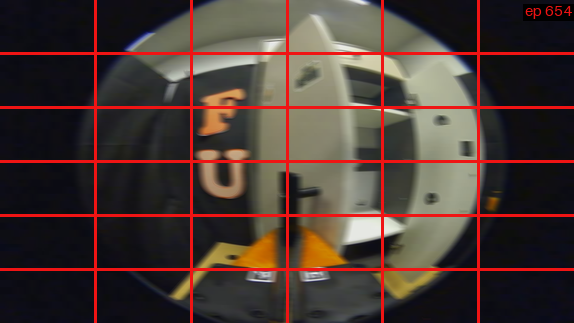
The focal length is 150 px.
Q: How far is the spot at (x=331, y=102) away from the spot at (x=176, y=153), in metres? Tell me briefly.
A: About 0.429 m, straight-line.
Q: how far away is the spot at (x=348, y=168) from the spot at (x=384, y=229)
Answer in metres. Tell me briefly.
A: ~0.198 m
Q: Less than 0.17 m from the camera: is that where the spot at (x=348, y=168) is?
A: Yes
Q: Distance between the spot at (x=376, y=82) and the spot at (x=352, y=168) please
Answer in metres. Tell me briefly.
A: About 0.228 m apart.
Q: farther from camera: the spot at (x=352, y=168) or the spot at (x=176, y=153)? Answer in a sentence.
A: I think the spot at (x=176, y=153).
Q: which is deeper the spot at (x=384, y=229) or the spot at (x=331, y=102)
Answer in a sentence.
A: My answer is the spot at (x=384, y=229).
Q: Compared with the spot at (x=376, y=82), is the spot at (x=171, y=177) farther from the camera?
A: Yes
